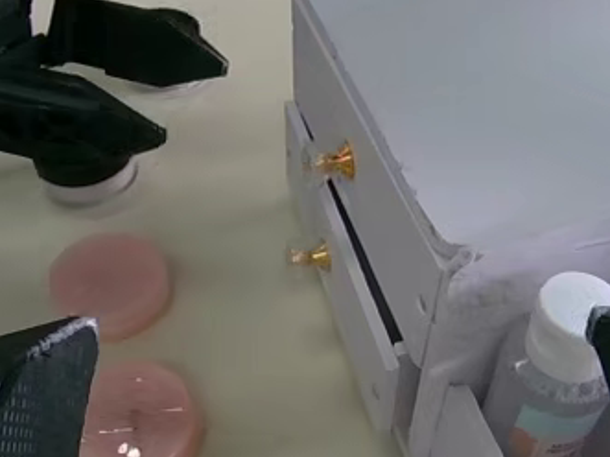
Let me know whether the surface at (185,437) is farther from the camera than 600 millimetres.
no
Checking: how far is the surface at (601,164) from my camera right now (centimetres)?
21.6 centimetres
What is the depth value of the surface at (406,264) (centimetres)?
22.7 centimetres
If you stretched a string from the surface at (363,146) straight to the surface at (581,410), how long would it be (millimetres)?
108 millimetres
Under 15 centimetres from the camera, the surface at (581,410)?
no
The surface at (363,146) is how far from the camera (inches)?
9.8 inches
